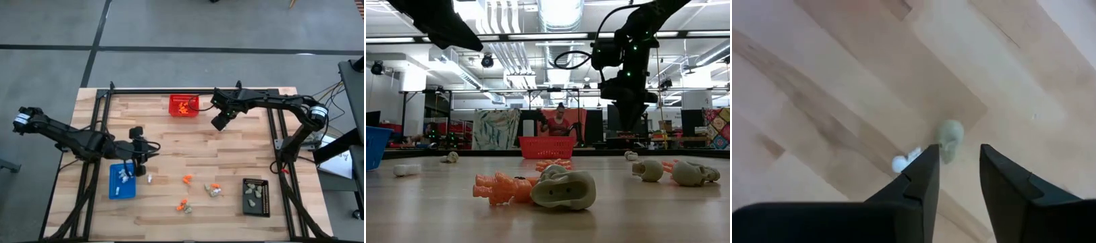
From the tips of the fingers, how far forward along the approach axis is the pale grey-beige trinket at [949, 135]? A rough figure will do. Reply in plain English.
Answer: 69 mm along the approach axis.
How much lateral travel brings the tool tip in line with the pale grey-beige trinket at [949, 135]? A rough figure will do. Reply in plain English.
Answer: Roughly 5 mm left for the pale grey-beige trinket at [949, 135].
